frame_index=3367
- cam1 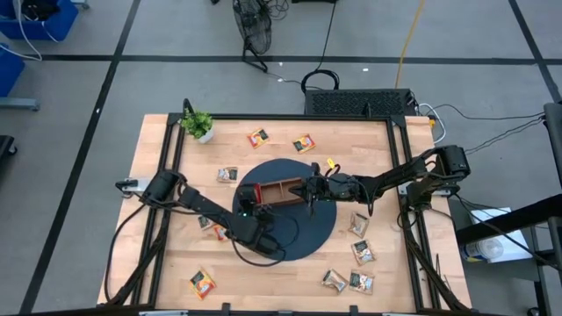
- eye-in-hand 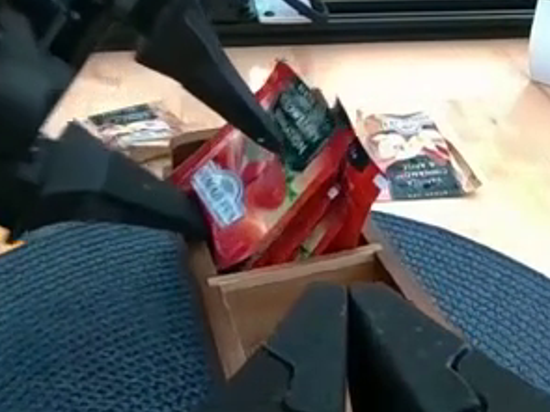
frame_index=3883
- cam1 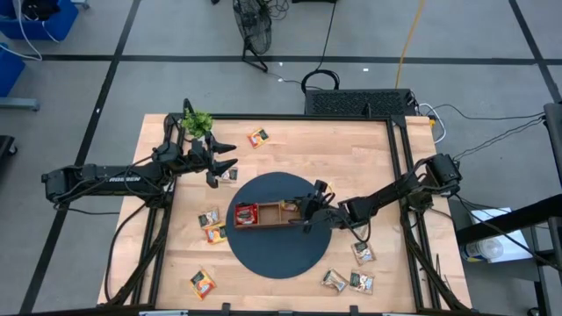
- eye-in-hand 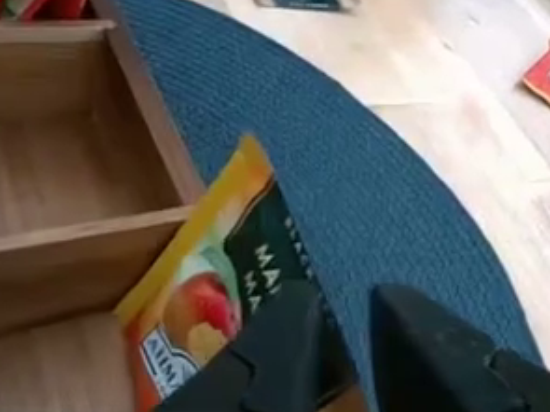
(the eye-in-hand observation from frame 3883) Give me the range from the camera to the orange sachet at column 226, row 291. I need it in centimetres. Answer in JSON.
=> {"answer_cm": 13.1}
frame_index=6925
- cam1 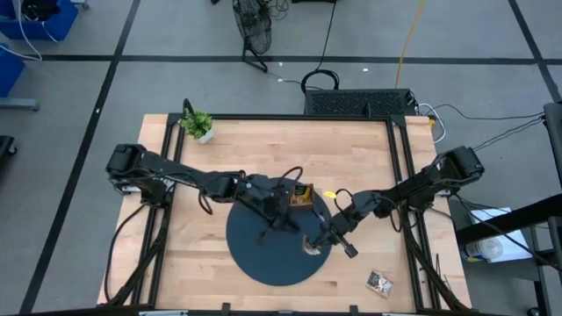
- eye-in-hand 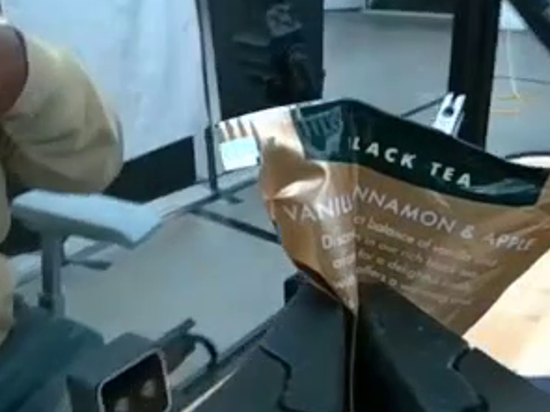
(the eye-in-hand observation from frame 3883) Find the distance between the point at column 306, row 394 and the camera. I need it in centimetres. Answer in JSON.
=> {"answer_cm": 7.5}
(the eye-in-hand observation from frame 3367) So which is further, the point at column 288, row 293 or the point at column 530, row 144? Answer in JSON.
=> {"answer": "point at column 530, row 144"}
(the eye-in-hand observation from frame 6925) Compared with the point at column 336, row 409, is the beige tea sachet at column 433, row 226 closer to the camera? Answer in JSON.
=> {"answer": false}
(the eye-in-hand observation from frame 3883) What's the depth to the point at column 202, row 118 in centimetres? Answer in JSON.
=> {"answer_cm": 24.6}
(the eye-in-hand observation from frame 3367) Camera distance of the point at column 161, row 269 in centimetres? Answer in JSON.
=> {"answer_cm": 29.9}
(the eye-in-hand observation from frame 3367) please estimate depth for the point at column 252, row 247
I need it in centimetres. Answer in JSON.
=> {"answer_cm": 23.3}
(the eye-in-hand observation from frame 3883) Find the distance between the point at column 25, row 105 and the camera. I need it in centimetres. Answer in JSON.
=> {"answer_cm": 19.8}
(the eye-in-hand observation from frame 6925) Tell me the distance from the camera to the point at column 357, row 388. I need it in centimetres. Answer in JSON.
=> {"answer_cm": 8.8}
